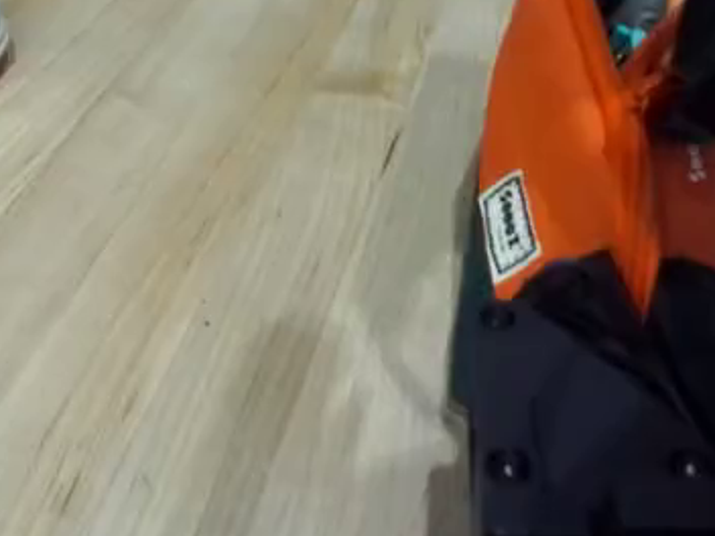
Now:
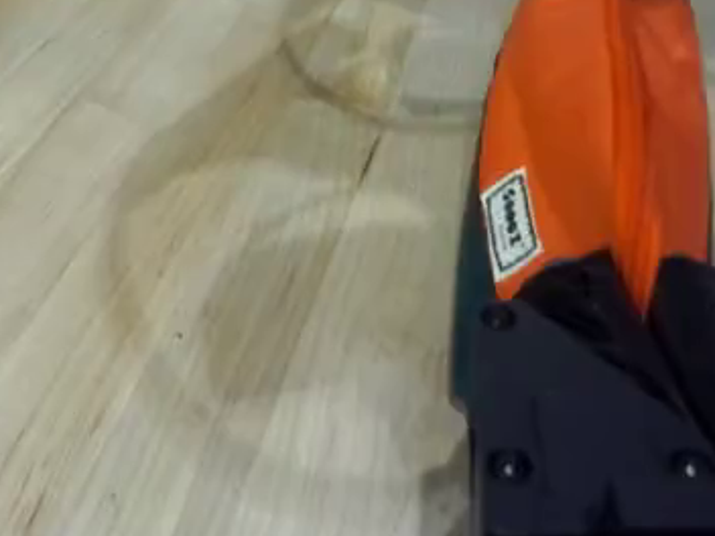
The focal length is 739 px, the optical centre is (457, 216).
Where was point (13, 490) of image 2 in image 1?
[49, 471]
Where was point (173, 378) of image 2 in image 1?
[201, 364]
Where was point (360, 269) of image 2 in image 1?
[382, 258]
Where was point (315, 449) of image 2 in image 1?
[340, 434]
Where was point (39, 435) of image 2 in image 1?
[73, 419]
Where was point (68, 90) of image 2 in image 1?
[96, 85]
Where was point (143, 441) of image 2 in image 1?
[173, 425]
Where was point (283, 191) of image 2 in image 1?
[306, 183]
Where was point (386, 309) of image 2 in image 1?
[408, 298]
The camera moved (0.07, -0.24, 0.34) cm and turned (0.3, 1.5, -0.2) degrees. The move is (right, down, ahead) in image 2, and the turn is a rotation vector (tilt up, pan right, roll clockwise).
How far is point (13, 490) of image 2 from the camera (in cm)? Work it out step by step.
Same point in image 1: (49, 471)
Lens distortion: small
Without the rotation = (49, 471) rotated by (-0.3, -1.5, 0.2) degrees = (22, 478)
Disparity in y = 478 - 490 = -12 px
Pixels from centre = 478 - 216 = 262 px
Depth = (focal length * move down - pixels from centre * move ahead) / disparity = (739 * (-0.24) - 262 * 0.34) / (-12) = (-177.36 - 89.08) / (-12) = -266.44 / (-12) = 22.2 cm
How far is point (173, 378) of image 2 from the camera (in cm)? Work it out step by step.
Same point in image 1: (201, 364)
Lens distortion: small
Without the rotation = (201, 364) rotated by (-0.3, -1.5, 0.2) degrees = (178, 369)
Disparity in y = 369 - 378 = -9 px, too small to triangulate
Depth ≈ 24.3 cm
